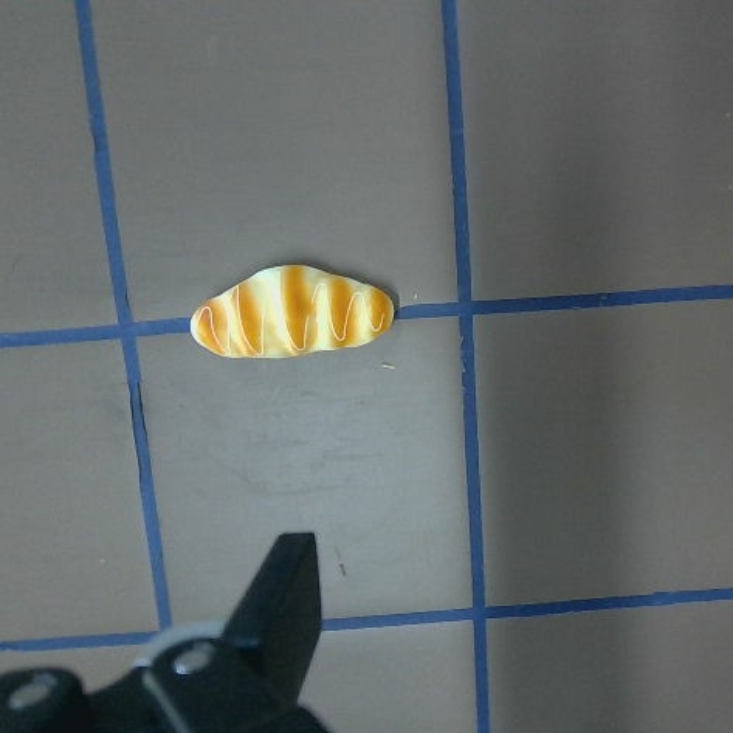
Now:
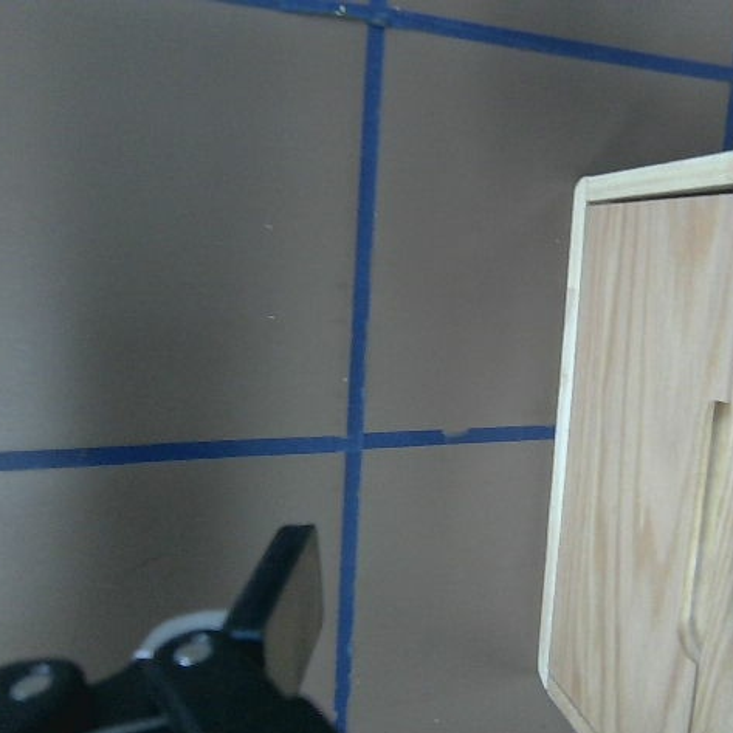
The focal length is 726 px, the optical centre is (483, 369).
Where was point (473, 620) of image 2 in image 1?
out of view
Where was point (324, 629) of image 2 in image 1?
out of view
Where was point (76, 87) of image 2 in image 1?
[598, 30]
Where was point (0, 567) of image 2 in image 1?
[551, 382]
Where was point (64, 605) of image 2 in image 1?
[589, 411]
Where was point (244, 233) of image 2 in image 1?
[710, 124]
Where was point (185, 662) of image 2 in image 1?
on the gripper
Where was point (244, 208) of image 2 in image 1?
[710, 104]
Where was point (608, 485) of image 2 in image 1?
out of view
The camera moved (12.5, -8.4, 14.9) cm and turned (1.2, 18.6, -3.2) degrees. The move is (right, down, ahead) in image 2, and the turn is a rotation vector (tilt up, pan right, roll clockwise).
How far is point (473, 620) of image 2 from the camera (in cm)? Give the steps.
Match in image 1: out of view, so can't triangulate
Depth ≈ 47.7 cm
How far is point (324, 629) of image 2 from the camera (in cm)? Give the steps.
Match in image 1: out of view, so can't triangulate
Depth ≈ 44.1 cm
